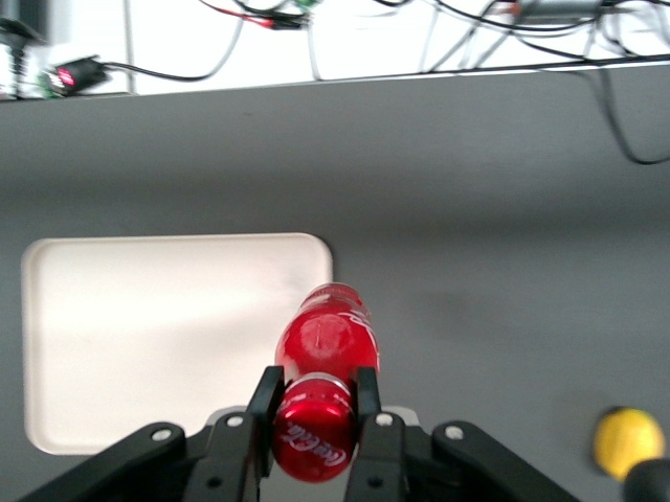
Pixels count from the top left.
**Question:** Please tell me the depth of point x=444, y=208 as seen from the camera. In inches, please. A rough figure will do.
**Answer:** 19 in or so.

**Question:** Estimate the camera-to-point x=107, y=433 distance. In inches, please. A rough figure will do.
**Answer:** The depth is 20 in.

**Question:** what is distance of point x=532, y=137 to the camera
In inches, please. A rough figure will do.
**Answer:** About 19 in.

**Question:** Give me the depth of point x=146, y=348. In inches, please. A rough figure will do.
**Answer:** Roughly 20 in.

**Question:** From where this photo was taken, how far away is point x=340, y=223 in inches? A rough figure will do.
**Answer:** Estimated at 19 in.

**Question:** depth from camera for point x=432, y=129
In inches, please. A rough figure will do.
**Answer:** About 19 in from the camera.

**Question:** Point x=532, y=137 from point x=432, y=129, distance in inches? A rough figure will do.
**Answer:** Best guess: 5 in.

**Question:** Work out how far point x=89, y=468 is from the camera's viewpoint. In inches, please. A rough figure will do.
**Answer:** Around 4 in.

